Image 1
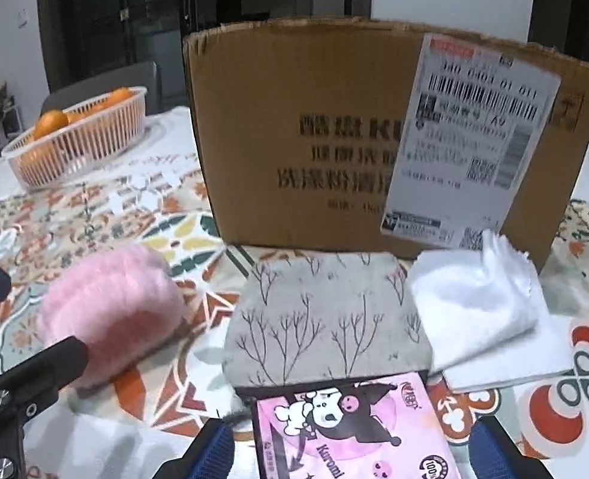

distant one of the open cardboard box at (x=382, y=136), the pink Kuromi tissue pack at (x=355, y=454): open cardboard box
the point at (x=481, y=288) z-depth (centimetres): 17.5
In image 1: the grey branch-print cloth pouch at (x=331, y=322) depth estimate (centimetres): 17.8
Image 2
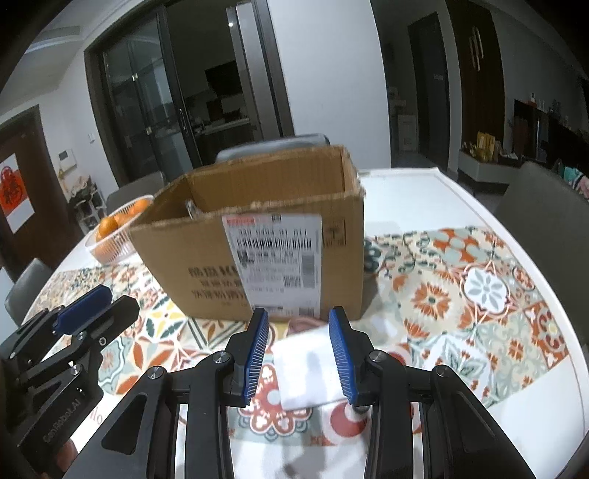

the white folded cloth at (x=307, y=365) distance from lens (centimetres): 18.7
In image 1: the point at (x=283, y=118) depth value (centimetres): 19.8
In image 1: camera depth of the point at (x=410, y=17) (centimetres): 112.4
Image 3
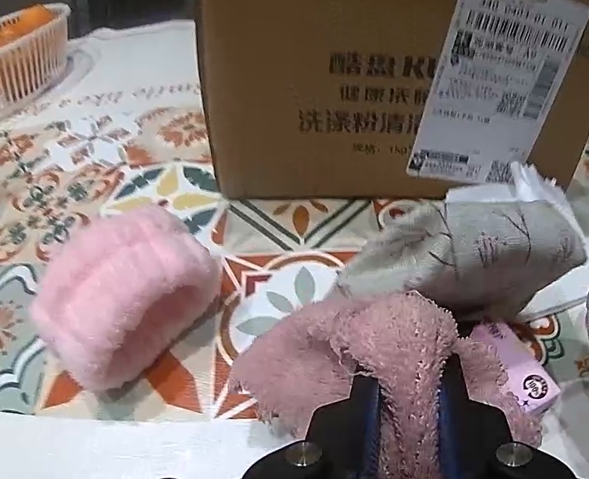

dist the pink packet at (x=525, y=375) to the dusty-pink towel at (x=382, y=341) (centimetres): 8.5
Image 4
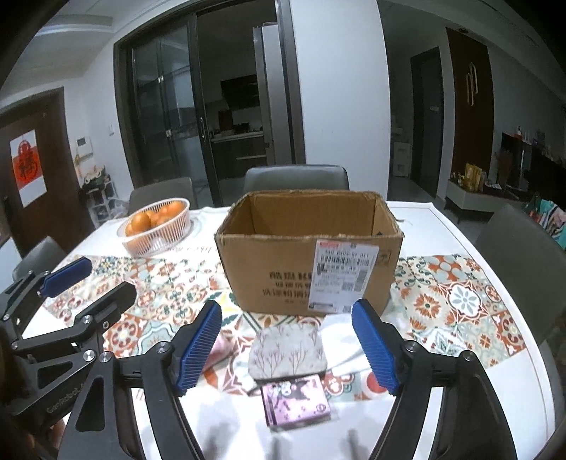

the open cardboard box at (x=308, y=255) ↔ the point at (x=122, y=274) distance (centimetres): 50.3
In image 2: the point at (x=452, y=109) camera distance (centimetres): 164.7
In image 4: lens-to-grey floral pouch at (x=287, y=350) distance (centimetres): 26.1
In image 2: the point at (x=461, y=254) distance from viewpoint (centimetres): 27.5
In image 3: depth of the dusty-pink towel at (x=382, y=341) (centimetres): 10.6
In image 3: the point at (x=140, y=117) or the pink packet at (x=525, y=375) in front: pink packet at (x=525, y=375)
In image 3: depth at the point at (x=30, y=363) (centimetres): 20.1
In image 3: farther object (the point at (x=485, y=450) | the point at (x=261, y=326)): point at (x=261, y=326)
